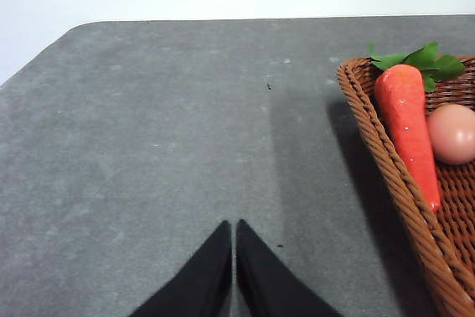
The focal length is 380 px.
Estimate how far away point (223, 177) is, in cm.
32.7
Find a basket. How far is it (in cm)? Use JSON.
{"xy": [467, 293], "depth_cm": 16.1}
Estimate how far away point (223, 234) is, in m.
0.114
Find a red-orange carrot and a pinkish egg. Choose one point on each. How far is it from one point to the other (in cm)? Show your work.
Red-orange carrot: pixel (400, 94), depth ≈ 31.6 cm
Pinkish egg: pixel (456, 126), depth ≈ 29.4 cm
Gap in the image plane ≈ 4.3 cm
Depth gap = 31.6 - 29.4 = 2.2 cm
Straight-line distance = √(gap in the image plane² + depth gap²) = √(4.3² + 2.2²) = 4.8 cm
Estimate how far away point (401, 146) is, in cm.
29.0
